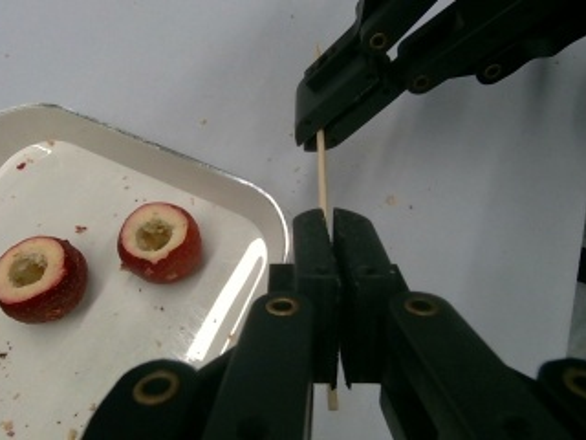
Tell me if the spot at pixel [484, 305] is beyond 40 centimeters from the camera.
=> no
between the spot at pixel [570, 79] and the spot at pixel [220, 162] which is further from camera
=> the spot at pixel [570, 79]
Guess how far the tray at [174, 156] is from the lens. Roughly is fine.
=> 17 centimeters
